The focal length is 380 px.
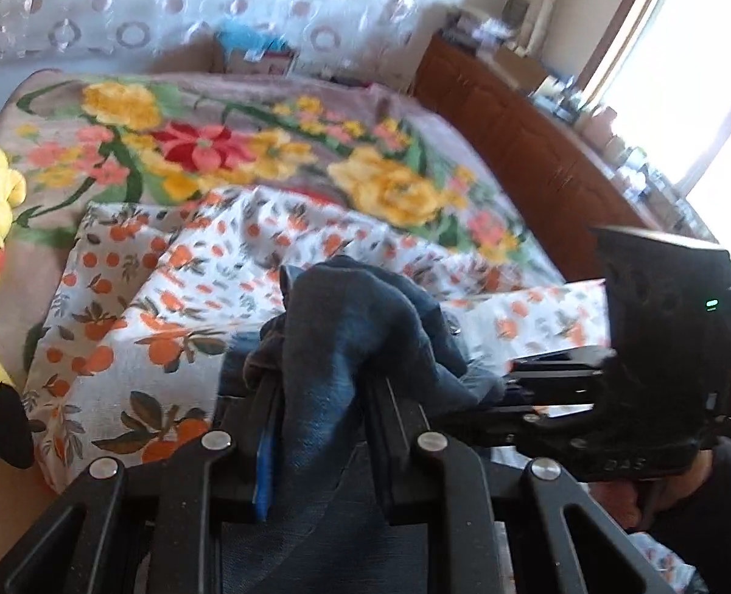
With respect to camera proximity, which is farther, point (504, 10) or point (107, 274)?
point (504, 10)

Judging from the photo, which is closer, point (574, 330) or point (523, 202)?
point (574, 330)

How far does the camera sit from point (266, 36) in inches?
54.34

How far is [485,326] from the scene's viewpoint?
0.326 m

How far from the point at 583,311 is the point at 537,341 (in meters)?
0.132

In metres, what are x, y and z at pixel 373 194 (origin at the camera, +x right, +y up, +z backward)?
(0.021, 0.239, -0.857)

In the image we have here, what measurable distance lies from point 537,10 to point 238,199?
2067 mm

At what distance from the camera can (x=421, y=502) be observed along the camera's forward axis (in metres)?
0.069

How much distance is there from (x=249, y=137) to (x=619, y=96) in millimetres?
1928

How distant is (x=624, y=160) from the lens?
1.412 meters

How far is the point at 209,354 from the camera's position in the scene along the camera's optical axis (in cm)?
20.9

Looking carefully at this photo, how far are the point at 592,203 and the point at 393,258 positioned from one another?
1.158 m

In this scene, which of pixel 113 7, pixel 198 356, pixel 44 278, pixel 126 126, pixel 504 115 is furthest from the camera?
pixel 504 115

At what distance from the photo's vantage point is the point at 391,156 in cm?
100.7

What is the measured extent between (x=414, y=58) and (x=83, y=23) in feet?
5.785

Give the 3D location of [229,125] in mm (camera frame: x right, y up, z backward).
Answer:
(-325, 419, -801)

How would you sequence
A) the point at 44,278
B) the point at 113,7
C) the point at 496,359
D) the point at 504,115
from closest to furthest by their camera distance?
1. the point at 496,359
2. the point at 44,278
3. the point at 113,7
4. the point at 504,115

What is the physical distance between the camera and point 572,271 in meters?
1.494

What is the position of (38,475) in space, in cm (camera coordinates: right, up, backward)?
(-32.7, -19.3, -24.1)

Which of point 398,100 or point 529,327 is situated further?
point 398,100

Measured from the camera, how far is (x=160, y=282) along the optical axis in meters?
0.330

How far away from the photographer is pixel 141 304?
0.265 meters

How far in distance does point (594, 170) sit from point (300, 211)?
1.325 metres
